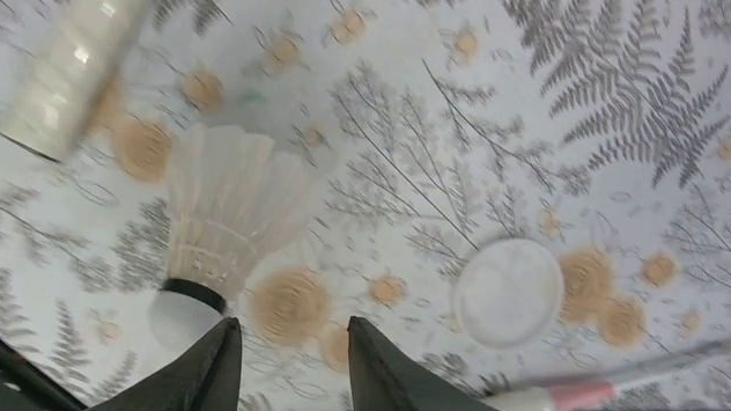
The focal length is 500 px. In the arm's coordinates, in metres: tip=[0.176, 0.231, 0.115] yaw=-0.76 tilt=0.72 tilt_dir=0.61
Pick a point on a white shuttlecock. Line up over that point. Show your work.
White shuttlecock: pixel (261, 219)
Where the gripper would land: (260, 264)
Error right in the picture ≈ -0.003 m
Error up in the picture ≈ 0.026 m
Picture right, in the arm's axes = (cos(yaw), sin(yaw)) = (cos(-0.76), sin(-0.76)) = (0.725, -0.689)
Picture up, in the arm's axes = (-sin(yaw), cos(yaw)) = (0.689, 0.725)
Move = error right × picture right + error up × picture up = -0.003 × (0.725, -0.689) + 0.026 × (0.689, 0.725) = (0.016, 0.021) m
Target = tip + move = (0.176, 0.231) + (0.016, 0.021) = (0.192, 0.252) m
Distance to move = √(0.016² + 0.021²) = 0.026 m
Lined up to begin with (within 0.02 m)? 0.026 ≥ 0.02, so no
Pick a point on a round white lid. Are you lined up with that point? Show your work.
Round white lid: pixel (510, 281)
Where the gripper would land: (260, 264)
Error right in the picture ≈ 0.142 m
Error up in the picture ≈ -0.016 m
Picture right, in the arm's axes = (cos(yaw), sin(yaw)) = (cos(-0.76), sin(-0.76)) = (0.725, -0.689)
Picture up, in the arm's axes = (-sin(yaw), cos(yaw)) = (0.689, 0.725)
Move = error right × picture right + error up × picture up = 0.142 × (0.725, -0.689) + (-0.016) × (0.689, 0.725) = (0.092, -0.109) m
Target = tip + move = (0.176, 0.231) + (0.092, -0.109) = (0.268, 0.122) m
Distance to move = √(0.092² + (-0.109)²) = 0.143 m
Lined up (within 0.02 m)? 0.143 ≥ 0.02, so no
